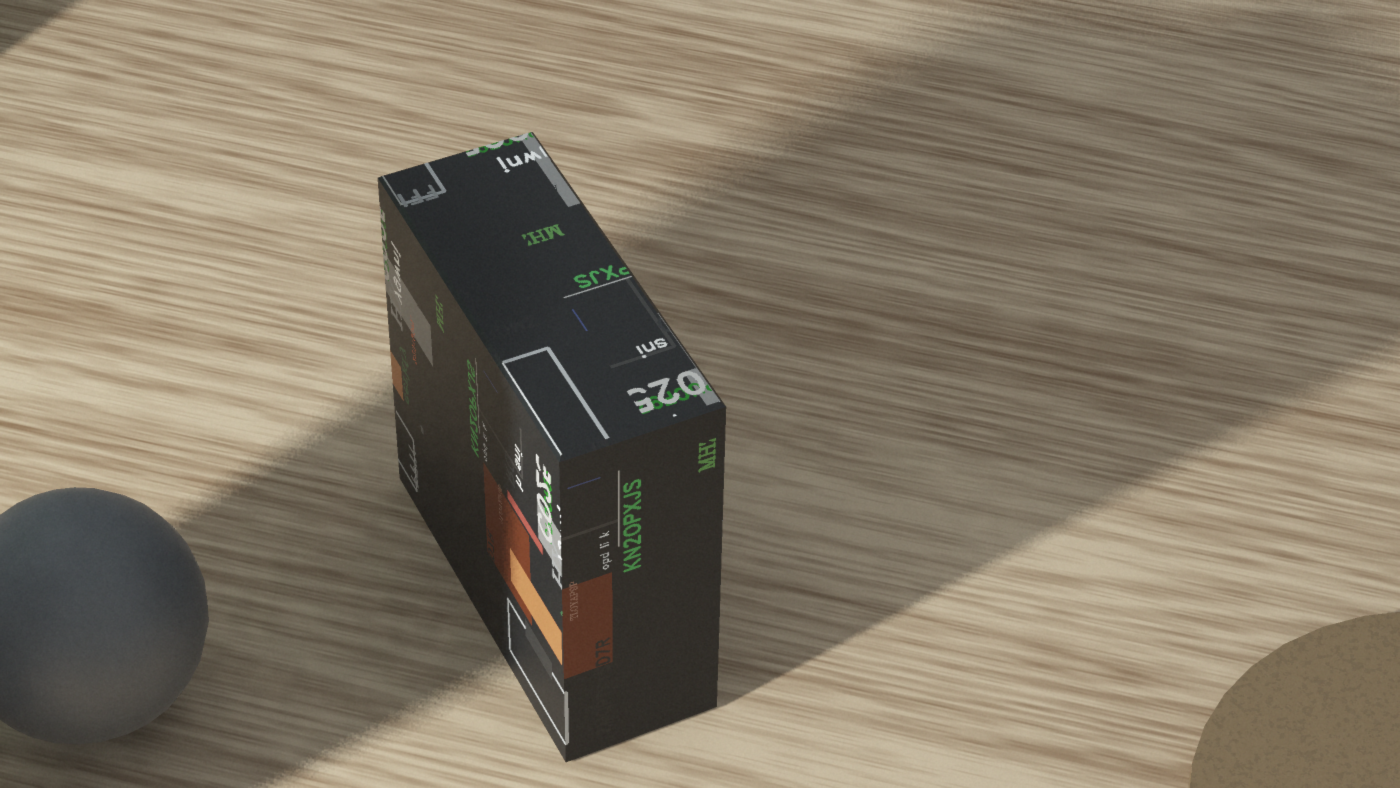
Straight-line distance, the ball at [94, 615] to the box at [555, 442]: 8.3 centimeters.
Straight-line distance, the spot at pixel [1297, 758] to the spot at pixel [531, 494]: 13.9 centimeters.
Straight-line distance, the spot at pixel [3, 642] to the spot at pixel [11, 605]: 0.6 centimeters.
Straight-line distance, the spot at pixel [558, 475] to the spot at pixel [526, 136]: 7.7 centimeters.
From the lens, the ball at [94, 615] is about 49.7 centimeters away.
Seen from the camera, the box at [555, 442] lies at a depth of 47.5 centimeters.
How much farther the spot at pixel [325, 309] is than the spot at pixel [3, 642] from the camera: 10.6 centimeters.
Seen from the camera, the spot at pixel [558, 475] lies at a depth of 47.5 centimeters.
